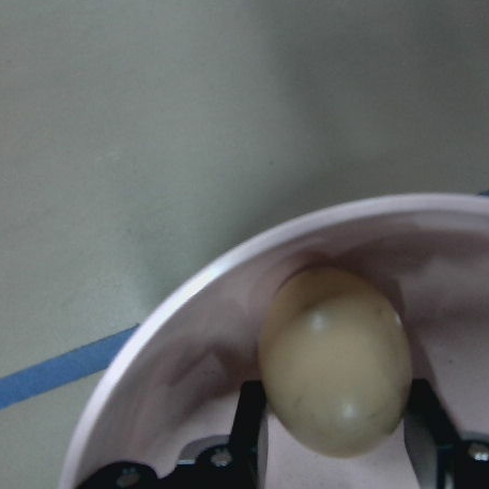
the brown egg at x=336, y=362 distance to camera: 138 mm
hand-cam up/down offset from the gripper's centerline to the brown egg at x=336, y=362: 24 mm up
